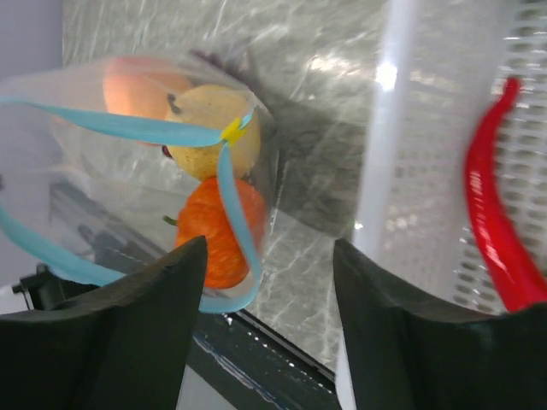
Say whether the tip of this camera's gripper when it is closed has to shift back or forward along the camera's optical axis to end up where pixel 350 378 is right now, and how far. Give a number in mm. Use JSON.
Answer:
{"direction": "back", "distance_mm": 43}

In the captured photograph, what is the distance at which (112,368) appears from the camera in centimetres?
6.7

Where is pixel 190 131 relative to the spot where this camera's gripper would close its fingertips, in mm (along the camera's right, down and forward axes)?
(-43, -57, 32)

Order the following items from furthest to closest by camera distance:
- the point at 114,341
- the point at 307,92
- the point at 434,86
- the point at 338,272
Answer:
1. the point at 307,92
2. the point at 434,86
3. the point at 338,272
4. the point at 114,341

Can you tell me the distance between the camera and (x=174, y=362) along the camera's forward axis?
0.104 meters

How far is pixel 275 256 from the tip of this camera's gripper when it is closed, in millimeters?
220

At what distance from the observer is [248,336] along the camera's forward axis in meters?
0.408

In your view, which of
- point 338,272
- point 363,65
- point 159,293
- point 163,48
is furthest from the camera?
point 163,48

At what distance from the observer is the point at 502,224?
0.697 ft

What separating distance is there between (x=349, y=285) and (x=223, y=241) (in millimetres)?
123

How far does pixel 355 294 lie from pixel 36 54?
71.3 centimetres

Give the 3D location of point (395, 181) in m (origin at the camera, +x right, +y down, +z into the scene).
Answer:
(0.063, -0.012, 0.184)

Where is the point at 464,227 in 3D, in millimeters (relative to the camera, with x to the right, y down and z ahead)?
(135, 18, 245)

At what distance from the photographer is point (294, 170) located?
13.19 inches

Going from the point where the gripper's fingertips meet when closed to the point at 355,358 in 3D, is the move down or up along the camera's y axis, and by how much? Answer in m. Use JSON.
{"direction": "down", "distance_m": 0.027}

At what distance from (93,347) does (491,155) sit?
0.795 feet

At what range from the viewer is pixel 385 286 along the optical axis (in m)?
0.089

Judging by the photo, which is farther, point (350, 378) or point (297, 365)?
point (297, 365)

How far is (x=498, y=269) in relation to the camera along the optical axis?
0.214m

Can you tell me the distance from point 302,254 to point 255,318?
4.50 inches

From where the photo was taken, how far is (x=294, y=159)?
333mm

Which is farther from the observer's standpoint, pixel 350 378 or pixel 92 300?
pixel 350 378

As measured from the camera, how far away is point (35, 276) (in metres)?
0.411

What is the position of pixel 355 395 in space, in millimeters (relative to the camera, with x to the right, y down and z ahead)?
(23, 58, 100)

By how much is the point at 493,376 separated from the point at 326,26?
30.9cm

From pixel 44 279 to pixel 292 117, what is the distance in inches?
14.37

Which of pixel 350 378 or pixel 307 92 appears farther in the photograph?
pixel 307 92
